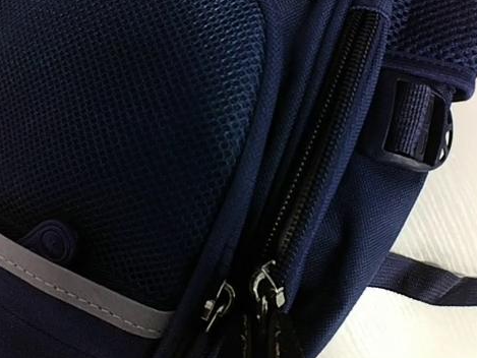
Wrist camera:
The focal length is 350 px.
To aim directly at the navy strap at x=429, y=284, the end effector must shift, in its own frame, down.
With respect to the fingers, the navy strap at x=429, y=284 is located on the right.
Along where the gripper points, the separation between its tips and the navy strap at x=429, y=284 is 8 cm.
